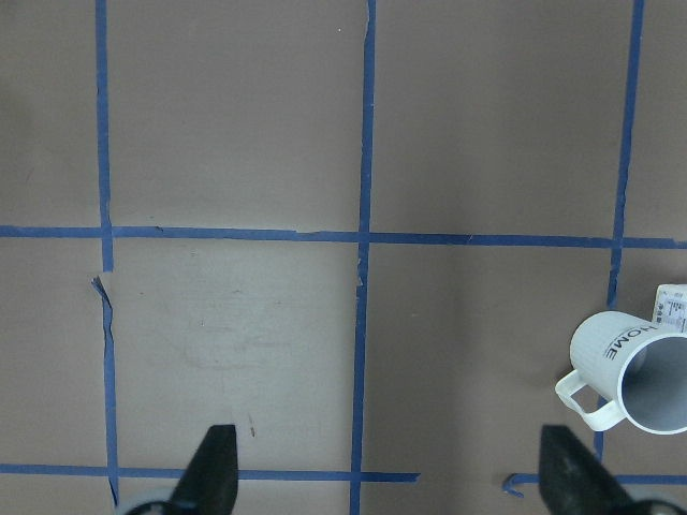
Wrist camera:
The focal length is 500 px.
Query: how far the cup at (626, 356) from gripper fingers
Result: roughly 12.5 in
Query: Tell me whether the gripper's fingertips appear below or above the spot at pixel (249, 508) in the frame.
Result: above
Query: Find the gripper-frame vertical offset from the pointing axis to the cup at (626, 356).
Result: down 1.9 in
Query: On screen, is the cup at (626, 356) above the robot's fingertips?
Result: yes
